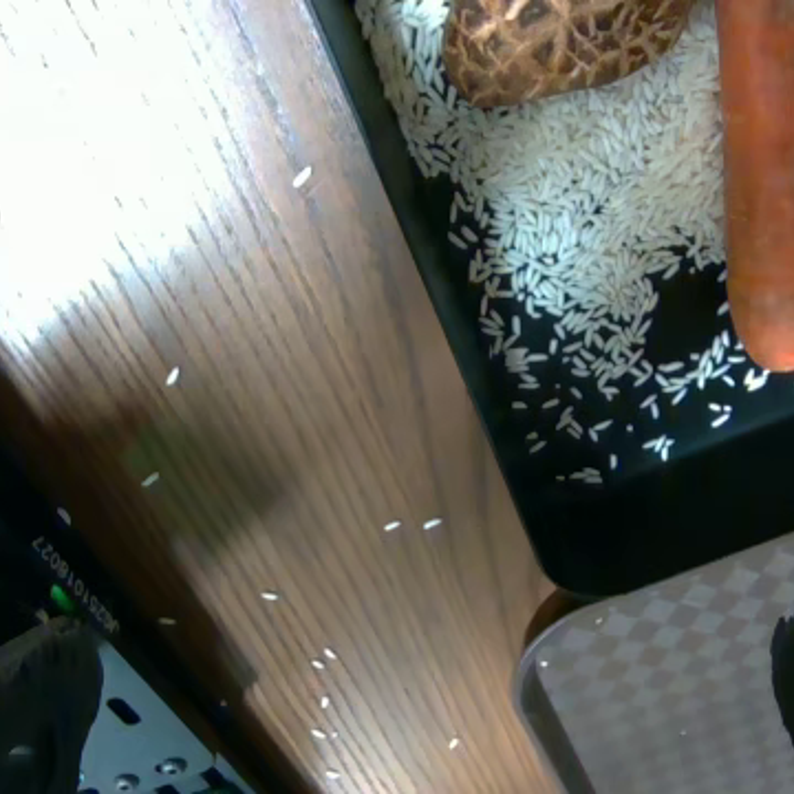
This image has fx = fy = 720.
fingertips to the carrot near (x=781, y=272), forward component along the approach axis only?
about 115 mm
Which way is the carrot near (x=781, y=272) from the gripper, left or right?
right
